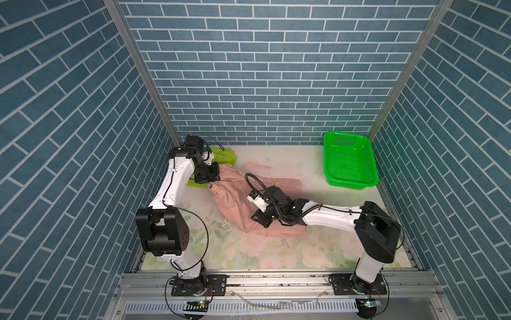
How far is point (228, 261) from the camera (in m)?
0.81
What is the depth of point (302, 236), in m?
0.87
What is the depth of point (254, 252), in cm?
83.9
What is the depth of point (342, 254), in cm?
83.3
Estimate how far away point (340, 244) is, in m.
0.85
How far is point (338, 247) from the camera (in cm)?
85.0
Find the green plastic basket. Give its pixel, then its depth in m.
(350, 159), 1.182 m
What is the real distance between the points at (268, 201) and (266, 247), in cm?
27.5
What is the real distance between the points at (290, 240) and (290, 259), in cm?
7.5
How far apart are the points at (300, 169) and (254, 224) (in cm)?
42.9
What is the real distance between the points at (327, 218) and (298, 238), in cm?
36.8
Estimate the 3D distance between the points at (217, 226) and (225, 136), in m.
0.57
